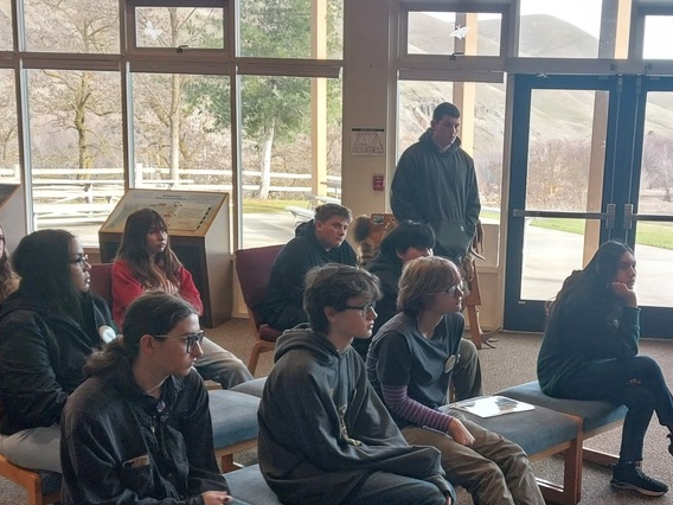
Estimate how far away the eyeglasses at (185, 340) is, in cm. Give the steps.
Edges: (156, 338), (203, 332)
Physical size ≈ 12.5 cm
Size in pixels = √((203 − 156)² + (338 − 332)²) = 47 px
Focal length ≈ 910 px
Distance = focal length × physical size ÷ size in pixels = 910 × 12.5 ÷ 47 = 242.0 cm
